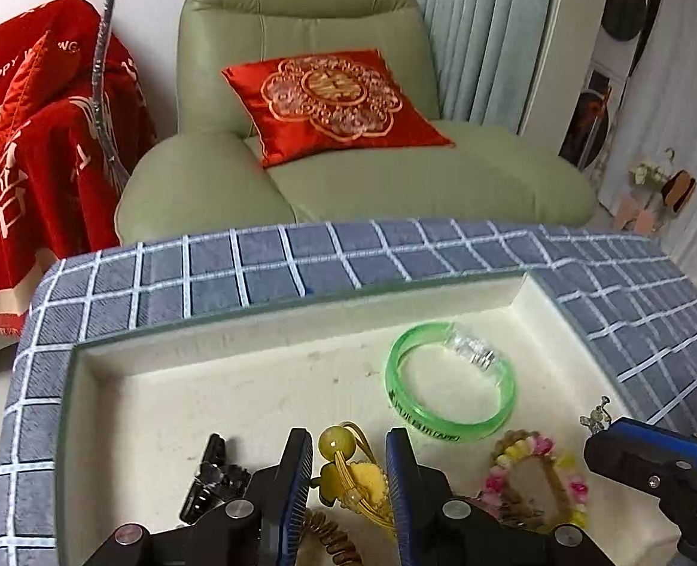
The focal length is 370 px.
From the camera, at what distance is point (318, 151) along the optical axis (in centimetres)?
68.0

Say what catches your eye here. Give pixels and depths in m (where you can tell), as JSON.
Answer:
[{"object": "green bangle", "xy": [450, 391]}, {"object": "yellow bead charm", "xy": [346, 468], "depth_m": 0.115}, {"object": "tray", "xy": [82, 391], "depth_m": 0.147}]

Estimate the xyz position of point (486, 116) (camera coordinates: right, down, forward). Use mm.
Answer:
(424, -542, 1029)

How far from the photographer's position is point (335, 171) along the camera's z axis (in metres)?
0.627

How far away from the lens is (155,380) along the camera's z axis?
178mm

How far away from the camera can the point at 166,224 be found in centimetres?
42.3

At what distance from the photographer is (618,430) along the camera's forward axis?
0.115m

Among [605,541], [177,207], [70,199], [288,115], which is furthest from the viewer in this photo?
[288,115]

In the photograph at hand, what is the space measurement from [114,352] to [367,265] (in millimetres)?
186

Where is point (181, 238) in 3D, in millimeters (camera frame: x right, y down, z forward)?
(-135, -41, 280)

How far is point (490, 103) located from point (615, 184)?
1.527 m

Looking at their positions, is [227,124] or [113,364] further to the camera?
[227,124]

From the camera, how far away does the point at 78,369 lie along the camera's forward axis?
0.150m

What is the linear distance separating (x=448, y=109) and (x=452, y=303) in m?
1.127

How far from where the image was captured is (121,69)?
34.82 inches

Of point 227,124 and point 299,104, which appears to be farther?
point 227,124

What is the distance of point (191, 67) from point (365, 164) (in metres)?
0.590

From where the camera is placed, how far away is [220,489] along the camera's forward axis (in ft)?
0.412
